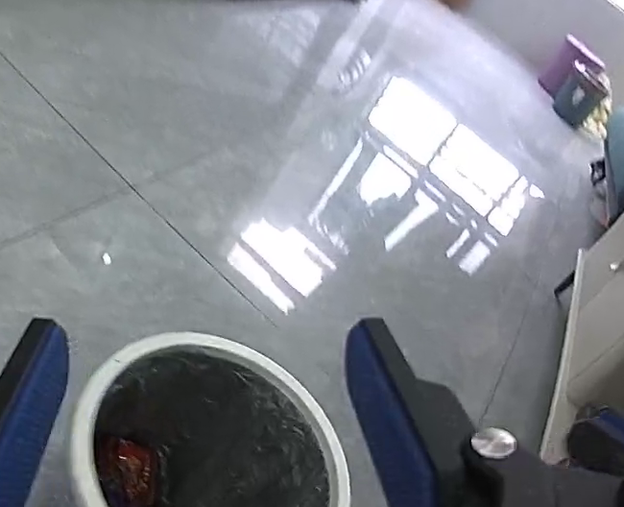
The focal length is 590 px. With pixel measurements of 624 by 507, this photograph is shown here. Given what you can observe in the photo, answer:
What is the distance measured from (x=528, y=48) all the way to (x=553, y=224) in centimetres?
215.6

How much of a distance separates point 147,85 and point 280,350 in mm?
731

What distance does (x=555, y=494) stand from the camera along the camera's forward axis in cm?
7.4

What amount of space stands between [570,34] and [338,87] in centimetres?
248.9

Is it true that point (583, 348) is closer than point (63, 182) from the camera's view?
No

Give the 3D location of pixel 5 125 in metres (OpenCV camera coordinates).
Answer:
(-0.585, -0.238, 1.000)

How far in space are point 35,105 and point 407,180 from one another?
1.01 metres

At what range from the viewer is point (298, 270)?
116.3 centimetres

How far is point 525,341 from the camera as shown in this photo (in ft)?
4.62

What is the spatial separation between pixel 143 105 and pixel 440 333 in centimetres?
83.1

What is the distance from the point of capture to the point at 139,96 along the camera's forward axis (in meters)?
1.28

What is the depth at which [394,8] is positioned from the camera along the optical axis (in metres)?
2.91

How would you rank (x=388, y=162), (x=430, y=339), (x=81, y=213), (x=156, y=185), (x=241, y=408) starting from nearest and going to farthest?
1. (x=241, y=408)
2. (x=81, y=213)
3. (x=156, y=185)
4. (x=430, y=339)
5. (x=388, y=162)

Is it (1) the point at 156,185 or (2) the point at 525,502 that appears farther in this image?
(1) the point at 156,185

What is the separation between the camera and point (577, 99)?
3025 mm

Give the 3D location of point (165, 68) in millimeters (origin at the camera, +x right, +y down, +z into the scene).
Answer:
(-367, -469, 1413)

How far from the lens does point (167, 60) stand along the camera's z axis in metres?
1.45

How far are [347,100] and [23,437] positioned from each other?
5.930ft

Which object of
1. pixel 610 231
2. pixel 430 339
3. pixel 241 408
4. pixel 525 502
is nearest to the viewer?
pixel 525 502

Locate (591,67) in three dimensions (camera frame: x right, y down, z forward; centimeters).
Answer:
(171.3, -102.6, 311.9)

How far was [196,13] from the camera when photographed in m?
1.72

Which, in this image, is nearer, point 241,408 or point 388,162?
point 241,408

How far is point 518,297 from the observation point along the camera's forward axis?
1529 mm
